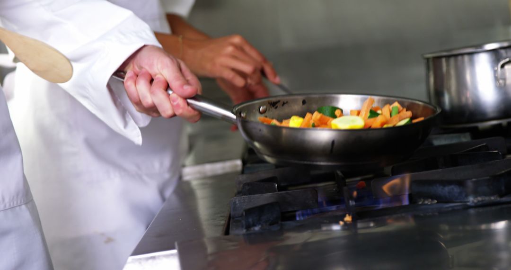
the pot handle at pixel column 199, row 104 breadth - 2.1 centimetres.
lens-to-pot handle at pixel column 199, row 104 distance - 110.9 centimetres.
